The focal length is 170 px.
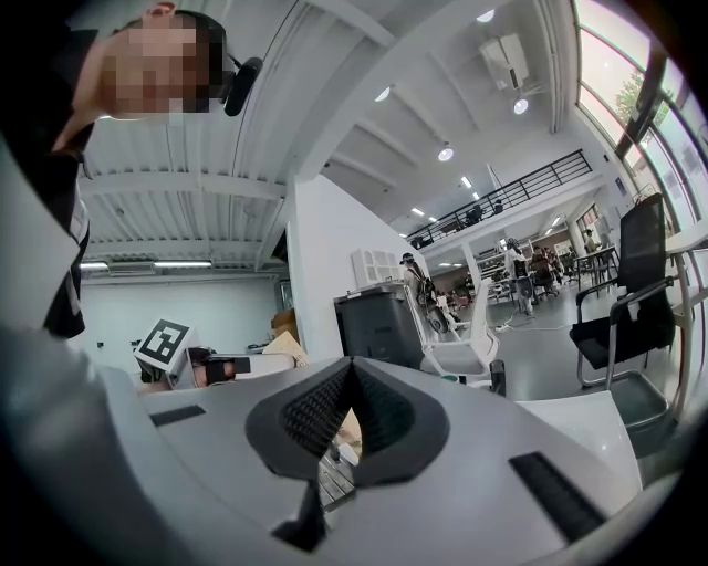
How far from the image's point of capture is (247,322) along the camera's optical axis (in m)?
3.53

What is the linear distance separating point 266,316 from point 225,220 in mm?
2450

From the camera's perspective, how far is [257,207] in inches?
86.78

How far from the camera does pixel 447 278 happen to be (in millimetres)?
6189

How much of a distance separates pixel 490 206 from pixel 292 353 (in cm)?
652.1

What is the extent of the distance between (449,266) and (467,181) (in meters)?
3.29

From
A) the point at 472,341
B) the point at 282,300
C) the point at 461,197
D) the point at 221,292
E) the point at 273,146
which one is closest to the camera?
the point at 472,341

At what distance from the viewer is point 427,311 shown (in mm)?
2234

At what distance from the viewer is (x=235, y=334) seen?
330.4 cm

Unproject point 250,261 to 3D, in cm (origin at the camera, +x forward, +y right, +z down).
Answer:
(368.2, -252.6, -44.3)

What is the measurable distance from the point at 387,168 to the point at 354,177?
1.33m

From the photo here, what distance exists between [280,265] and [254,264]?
0.63 metres

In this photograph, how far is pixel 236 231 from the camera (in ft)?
8.55

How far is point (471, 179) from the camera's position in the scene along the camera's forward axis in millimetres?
4727

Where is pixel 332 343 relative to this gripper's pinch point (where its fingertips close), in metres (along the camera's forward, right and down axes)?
(1.199, -0.173, 0.465)

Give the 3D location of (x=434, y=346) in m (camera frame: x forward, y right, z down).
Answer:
(0.942, 0.493, 0.416)

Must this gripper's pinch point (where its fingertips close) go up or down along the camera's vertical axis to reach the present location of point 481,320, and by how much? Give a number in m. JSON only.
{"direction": "down", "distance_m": 0.200}

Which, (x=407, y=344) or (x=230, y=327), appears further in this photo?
(x=230, y=327)

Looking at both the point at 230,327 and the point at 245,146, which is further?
the point at 230,327

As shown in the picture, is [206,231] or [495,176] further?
[495,176]

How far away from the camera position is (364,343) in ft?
4.12

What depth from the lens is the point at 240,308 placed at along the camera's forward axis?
139.05 inches

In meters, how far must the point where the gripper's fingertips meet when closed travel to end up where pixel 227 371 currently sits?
0.14

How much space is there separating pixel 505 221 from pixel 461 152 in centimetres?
270.7

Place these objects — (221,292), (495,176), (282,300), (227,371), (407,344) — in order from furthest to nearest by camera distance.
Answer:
(495,176) → (221,292) → (282,300) → (407,344) → (227,371)

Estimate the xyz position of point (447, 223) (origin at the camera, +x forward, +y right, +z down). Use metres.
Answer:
(5.650, 3.481, -2.095)

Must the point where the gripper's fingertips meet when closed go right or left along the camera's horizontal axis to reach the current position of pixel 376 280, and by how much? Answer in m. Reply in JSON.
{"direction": "right", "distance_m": 0.376}
